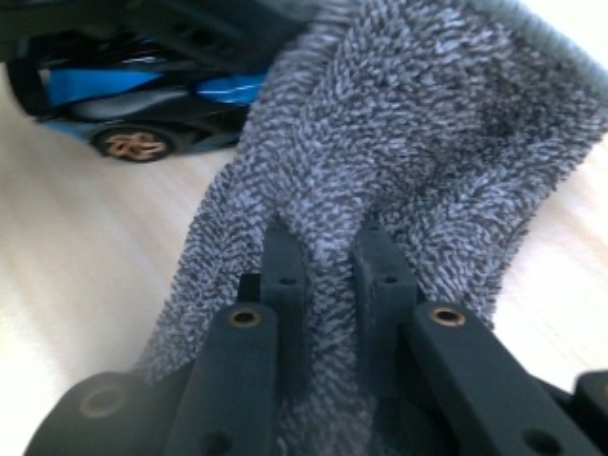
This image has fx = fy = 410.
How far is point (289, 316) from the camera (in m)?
0.071
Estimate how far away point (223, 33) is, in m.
0.094
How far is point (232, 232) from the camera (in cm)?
9.0
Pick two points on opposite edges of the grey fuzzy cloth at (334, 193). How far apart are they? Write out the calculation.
Actual size ≈ 6.4 cm
Opposite edges: (244, 137), (496, 294)
Apparent size = √((496 − 244)² + (294 − 137)²) = 297 px
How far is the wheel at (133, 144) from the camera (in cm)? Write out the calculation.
Actual size ≈ 2.7 cm
Opposite edges: (94, 144), (185, 144)
Apparent size = 185 − 94 = 91 px
Distance = focal length × actual size / apparent size = 410 × 2.7 / 91 = 12.2 cm
